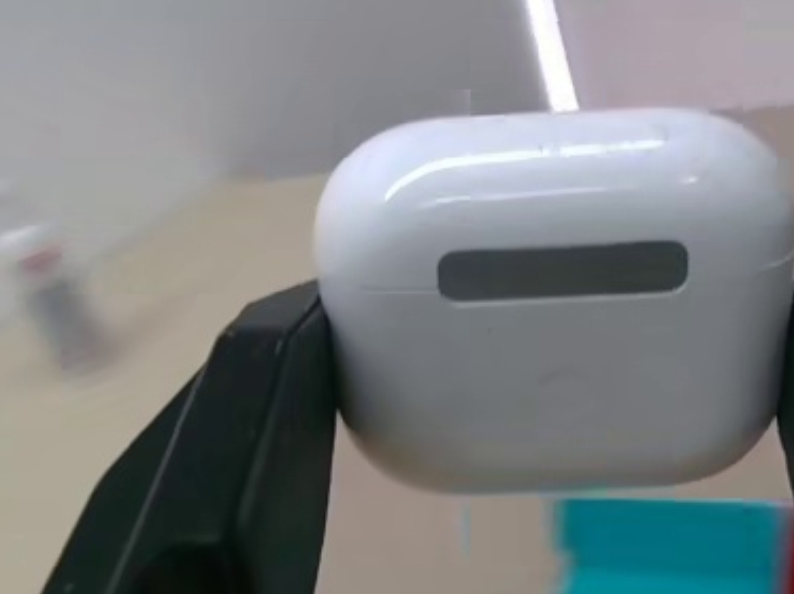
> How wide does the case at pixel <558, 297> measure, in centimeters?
~5 cm
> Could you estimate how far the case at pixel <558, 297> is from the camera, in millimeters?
~84 mm
